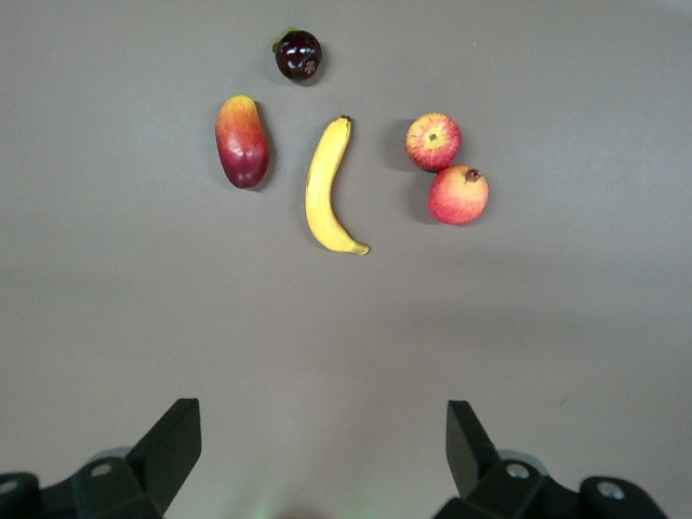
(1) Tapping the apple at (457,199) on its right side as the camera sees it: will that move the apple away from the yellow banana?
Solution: No
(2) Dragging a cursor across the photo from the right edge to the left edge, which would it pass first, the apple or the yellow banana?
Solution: The apple
